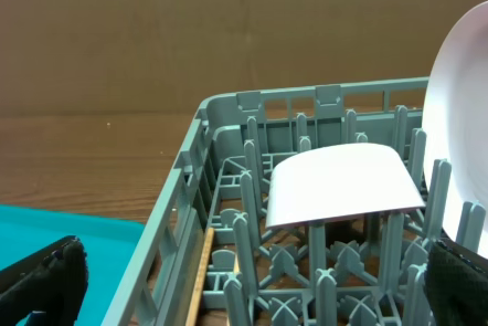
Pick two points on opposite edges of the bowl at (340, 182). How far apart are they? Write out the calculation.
True size ≈ 9.9 cm
Edges: (270, 191), (409, 173)
Size in the image = √((409 − 270)² + (191 − 173)²) = 140 px
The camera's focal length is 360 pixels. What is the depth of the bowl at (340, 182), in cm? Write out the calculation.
Depth = focal length × true size ÷ size in the image = 360 × 9.9 ÷ 140 = 25.5 cm
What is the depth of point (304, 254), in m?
0.314
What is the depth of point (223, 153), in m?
0.452
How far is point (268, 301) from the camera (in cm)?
27.9
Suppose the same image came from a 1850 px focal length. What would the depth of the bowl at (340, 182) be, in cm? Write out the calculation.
Depth = focal length × true size ÷ size in the image = 1850 × 9.9 ÷ 140 = 130.8 cm
